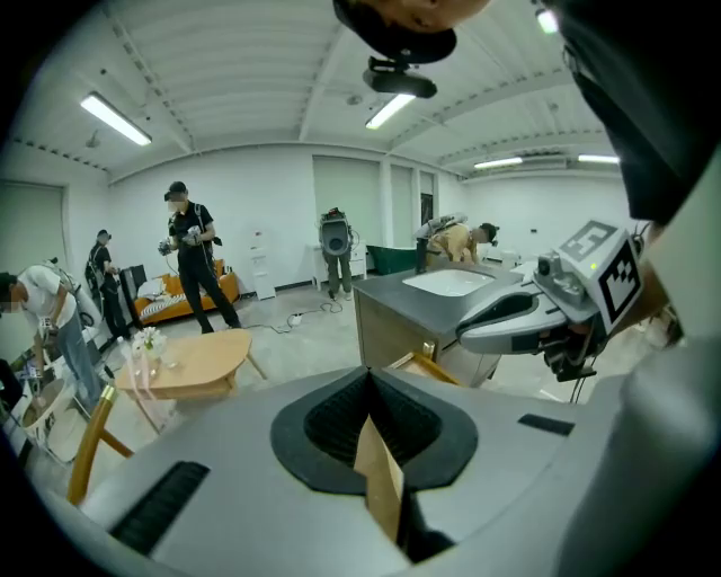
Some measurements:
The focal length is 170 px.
The z-distance from the camera to the spot at x=394, y=223 is 4.03m.
Looking at the white basin near x=448, y=280 and the spot at x=491, y=301, the one further back is the white basin near x=448, y=280.
As the crow flies, the spot at x=491, y=301 to the white basin near x=448, y=280 is 0.66m.
The spot at x=258, y=193 sits 2.42m from the camera.
